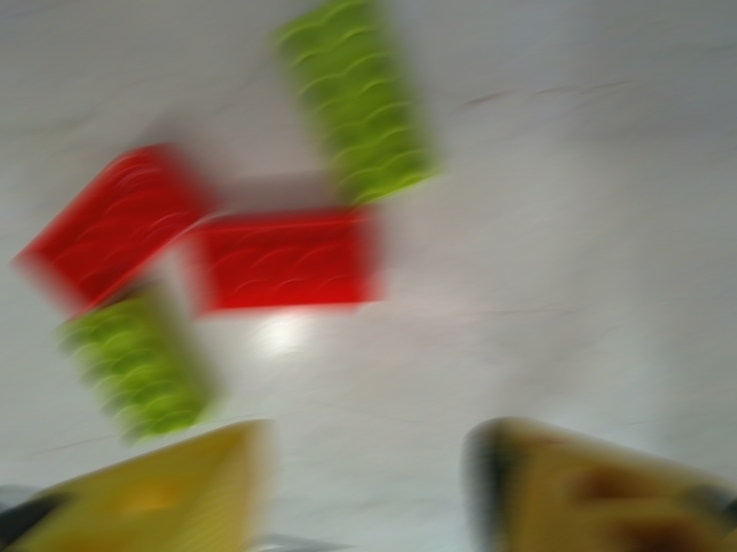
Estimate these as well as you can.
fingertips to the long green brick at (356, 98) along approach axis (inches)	4
